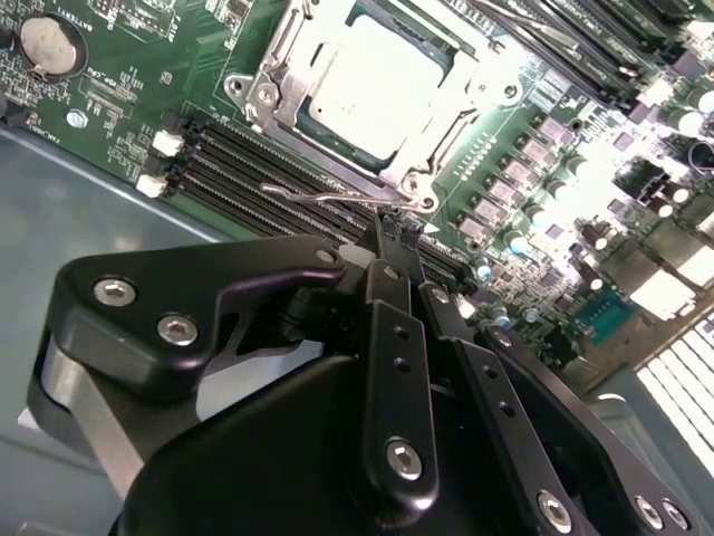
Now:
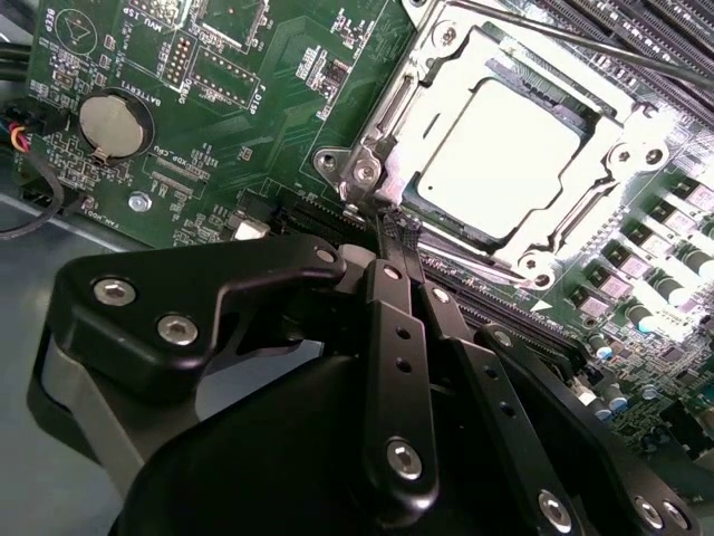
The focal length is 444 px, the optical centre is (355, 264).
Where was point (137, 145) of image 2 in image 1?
[71, 64]
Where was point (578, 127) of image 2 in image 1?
[441, 61]
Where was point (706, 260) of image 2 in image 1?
[561, 186]
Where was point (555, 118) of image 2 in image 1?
[419, 51]
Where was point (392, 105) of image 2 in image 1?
[283, 35]
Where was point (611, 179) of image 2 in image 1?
[475, 109]
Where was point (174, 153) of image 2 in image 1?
[106, 75]
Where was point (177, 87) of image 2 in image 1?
[106, 15]
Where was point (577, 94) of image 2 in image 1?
[439, 33]
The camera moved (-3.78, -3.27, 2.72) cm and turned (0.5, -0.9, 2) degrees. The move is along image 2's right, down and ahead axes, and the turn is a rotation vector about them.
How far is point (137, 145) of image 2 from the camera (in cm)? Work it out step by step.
Same point in image 1: (71, 64)
Lens distortion: small
With the camera's turn undone = (71, 64) rotated by (-0.5, 0.9, -2) degrees = (75, 80)
Disparity in y = 80 - 145 = -65 px
Pixels from centre = 80 - 264 = -184 px
Depth = (focal length × move down - pixels from centre × move ahead) / disparity = (444 × (-3.27) - (-184) × 2.72) / (-65) = (-1451.88 - (-500.48)) / (-65) = -951.4 / (-65) = 14.6 cm
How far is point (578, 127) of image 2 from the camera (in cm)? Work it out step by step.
Same point in image 1: (441, 61)
Lens distortion: small
With the camera's turn undone = (441, 61) rotated by (-0.5, 0.9, -2) degrees = (441, 62)
Disparity in x = 441 - 578 = -137 px
Pixels from centre = 441 - 355 = 86 px
Depth = (focal length × move right - pixels from centre × move ahead) / disparity = (444 × (-3.78) - 86 × 2.72) / (-137) = (-1678.32 - 233.92) / (-137) = -1912.24 / (-137) = 14.0 cm
